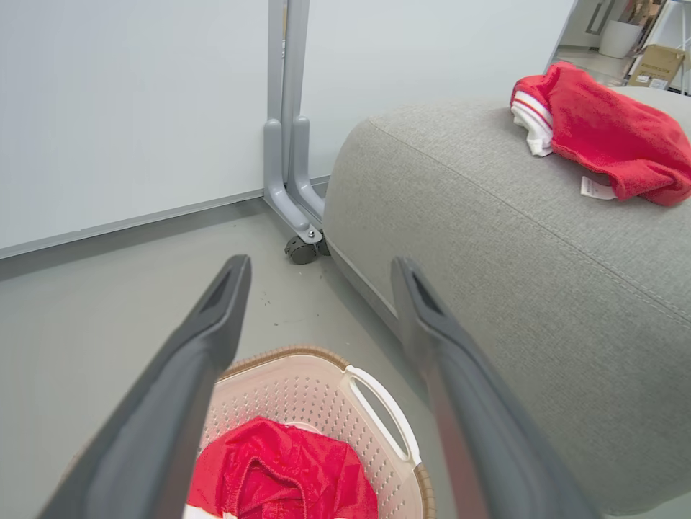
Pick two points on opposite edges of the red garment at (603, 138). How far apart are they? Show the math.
Actual span ≈ 7.8 cm
Opposite edges: (584, 165), (633, 99)
Span in the image = √((633 − 584)² + (165 − 99)²) = 82 px
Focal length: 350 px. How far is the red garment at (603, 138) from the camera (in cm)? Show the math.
Depth = focal length × actual span ÷ span in the image = 350 × 7.8 ÷ 82 = 33.3 cm
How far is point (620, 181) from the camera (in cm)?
31.2
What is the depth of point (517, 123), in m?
0.448
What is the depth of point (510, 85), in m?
1.078
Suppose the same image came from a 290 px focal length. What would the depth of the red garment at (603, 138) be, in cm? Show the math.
Depth = focal length × actual span ÷ span in the image = 290 × 7.8 ÷ 82 = 27.6 cm
